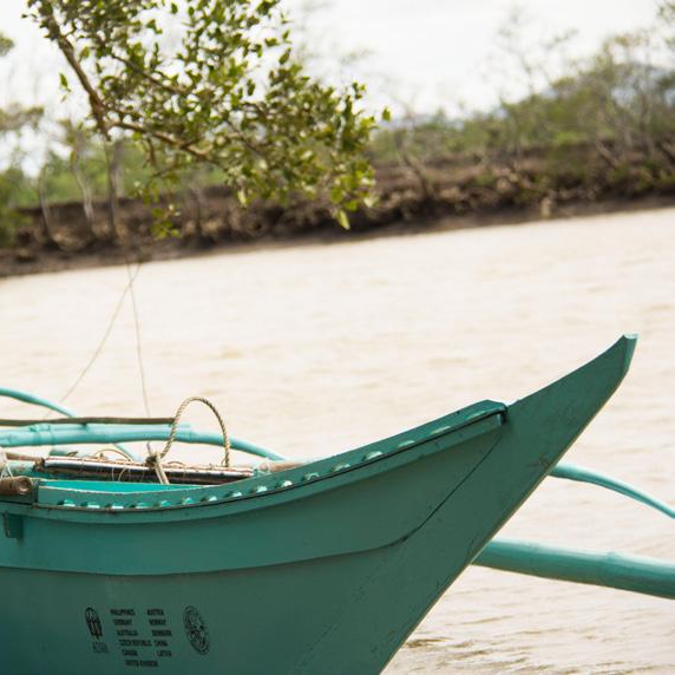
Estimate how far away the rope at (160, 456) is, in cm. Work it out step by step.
Edges: (207, 398), (161, 483)
Physical span ≈ 26.0 cm
Span in pixels = √((207 − 161)² + (483 − 398)²) = 97 px
Focal length ≈ 2520 px
Distance from the camera = focal length × physical span / span in pixels = 2520 × 26.0 / 97 = 675.5 cm
